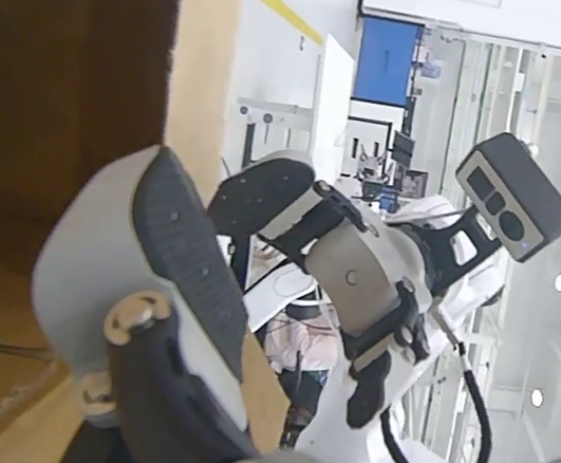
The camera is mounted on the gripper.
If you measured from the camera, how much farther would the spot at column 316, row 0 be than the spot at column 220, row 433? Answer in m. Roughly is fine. 4.1
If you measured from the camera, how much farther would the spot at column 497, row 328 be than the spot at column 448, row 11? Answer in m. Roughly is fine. 1.6
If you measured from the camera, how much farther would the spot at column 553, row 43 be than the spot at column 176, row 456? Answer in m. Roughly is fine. 4.6
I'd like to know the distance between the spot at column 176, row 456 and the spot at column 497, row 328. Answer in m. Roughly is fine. 7.5
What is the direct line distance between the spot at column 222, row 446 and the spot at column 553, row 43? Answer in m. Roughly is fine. 5.7
